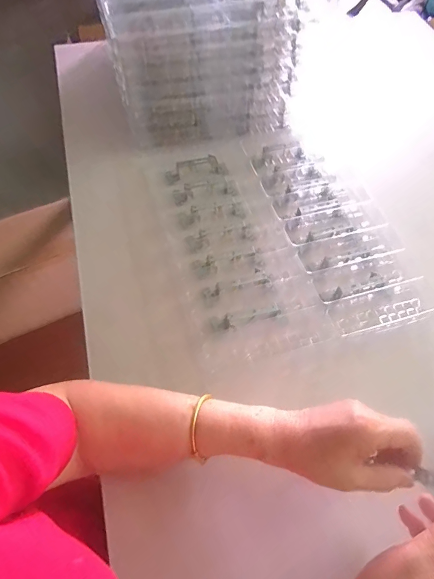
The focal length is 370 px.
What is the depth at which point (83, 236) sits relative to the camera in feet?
1.964

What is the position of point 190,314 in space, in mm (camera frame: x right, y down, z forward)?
(-35, 38, 514)

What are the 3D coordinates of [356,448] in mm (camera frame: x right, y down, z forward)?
(118, 135, 294)

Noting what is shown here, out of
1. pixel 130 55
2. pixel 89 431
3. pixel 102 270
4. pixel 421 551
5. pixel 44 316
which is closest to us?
pixel 421 551

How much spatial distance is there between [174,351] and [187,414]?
0.145 meters

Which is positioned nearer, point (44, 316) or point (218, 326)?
point (218, 326)

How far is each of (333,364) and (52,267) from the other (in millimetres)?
700

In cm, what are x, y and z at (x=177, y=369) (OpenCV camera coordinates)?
(-4.9, 10.5, 47.0)

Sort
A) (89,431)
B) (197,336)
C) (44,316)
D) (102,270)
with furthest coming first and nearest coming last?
(44,316) → (102,270) → (197,336) → (89,431)

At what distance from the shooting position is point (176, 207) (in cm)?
63.7

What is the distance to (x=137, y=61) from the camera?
62.6 cm

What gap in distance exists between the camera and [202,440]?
33.5cm

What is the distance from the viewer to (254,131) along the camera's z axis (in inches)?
29.16

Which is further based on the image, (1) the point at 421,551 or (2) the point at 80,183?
(2) the point at 80,183

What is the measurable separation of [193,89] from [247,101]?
0.102 metres

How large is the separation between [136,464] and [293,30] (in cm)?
68.3

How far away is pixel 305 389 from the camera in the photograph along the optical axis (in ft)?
1.487

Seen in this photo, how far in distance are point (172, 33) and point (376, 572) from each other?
0.701m

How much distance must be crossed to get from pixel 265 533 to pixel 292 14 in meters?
0.732

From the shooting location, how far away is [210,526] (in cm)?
38.7

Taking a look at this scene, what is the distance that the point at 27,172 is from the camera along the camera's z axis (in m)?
1.956

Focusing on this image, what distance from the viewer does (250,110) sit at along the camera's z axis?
71.8 cm

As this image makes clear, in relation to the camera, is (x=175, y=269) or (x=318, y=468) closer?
(x=318, y=468)
